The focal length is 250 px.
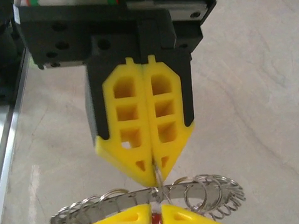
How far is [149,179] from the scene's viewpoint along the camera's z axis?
0.122 metres

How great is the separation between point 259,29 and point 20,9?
21.82 inches

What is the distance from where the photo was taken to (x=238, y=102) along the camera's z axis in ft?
1.398

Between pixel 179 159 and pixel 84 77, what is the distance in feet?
0.724

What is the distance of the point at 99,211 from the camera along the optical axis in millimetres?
131

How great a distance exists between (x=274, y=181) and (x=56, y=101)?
0.358 metres

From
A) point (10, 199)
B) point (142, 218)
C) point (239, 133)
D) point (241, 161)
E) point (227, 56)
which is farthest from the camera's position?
point (227, 56)

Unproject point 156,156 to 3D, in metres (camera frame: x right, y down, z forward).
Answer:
(0.003, 0.022, 0.122)

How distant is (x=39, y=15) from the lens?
0.108 m

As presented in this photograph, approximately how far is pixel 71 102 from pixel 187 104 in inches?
12.39

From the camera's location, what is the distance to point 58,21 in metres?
0.111

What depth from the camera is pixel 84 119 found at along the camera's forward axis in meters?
0.387

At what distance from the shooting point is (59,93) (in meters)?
0.414

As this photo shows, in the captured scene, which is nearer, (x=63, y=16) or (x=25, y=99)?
(x=63, y=16)

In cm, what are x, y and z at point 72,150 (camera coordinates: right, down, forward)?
(-11.1, 5.6, 35.5)

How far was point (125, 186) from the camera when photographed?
0.329m

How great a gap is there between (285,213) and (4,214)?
366mm

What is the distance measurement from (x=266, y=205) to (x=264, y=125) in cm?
13.4

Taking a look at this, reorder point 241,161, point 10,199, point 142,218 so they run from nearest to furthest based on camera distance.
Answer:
point 142,218 → point 10,199 → point 241,161

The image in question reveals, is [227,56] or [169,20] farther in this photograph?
[227,56]

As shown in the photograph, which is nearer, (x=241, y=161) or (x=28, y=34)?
(x=28, y=34)

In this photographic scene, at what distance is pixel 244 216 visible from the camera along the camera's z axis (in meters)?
0.315

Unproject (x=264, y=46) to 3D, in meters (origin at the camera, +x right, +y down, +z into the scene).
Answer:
(0.243, -0.139, 0.521)
